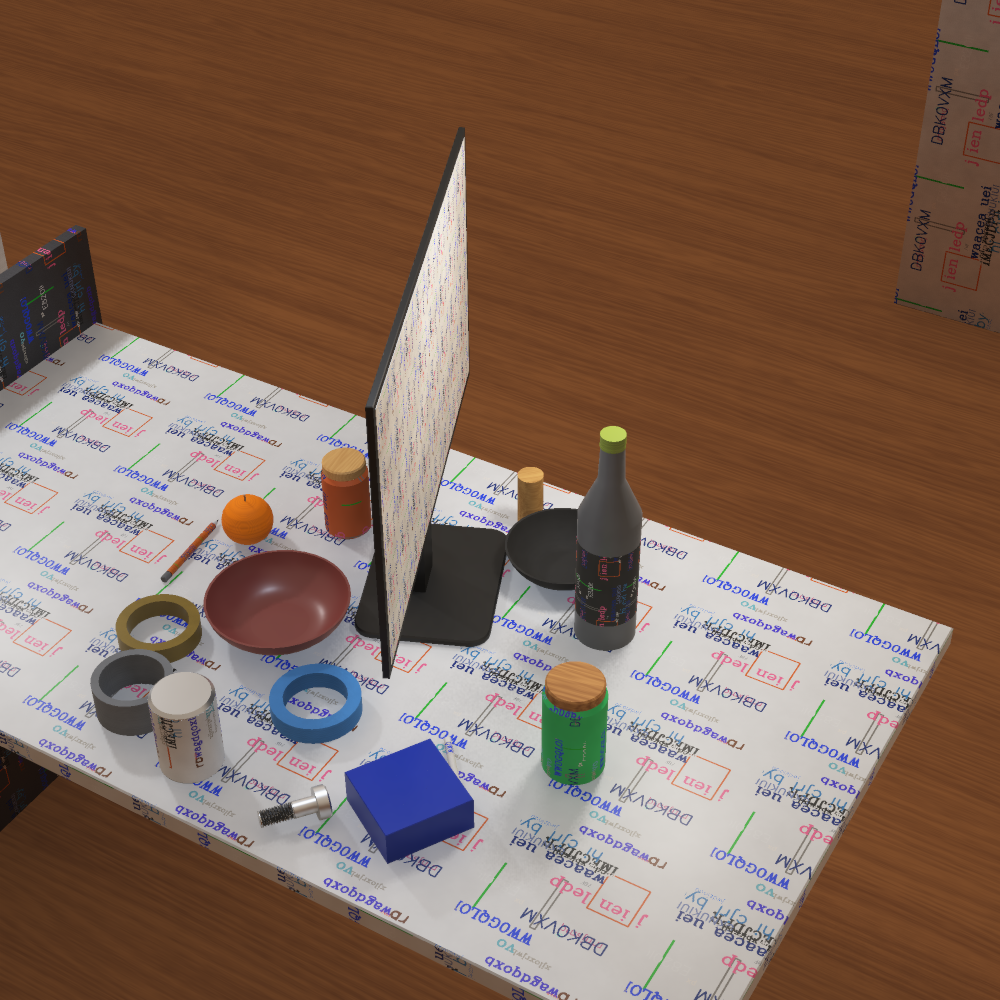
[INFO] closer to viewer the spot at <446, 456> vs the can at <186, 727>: the can at <186, 727>
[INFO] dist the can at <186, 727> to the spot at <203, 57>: 3.74 metres
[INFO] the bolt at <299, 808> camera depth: 1.92 metres
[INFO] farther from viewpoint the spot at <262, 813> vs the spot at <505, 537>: the spot at <505, 537>
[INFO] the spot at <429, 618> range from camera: 2.18 metres
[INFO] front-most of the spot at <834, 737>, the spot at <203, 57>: the spot at <834, 737>
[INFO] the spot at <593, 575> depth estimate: 2.08 metres
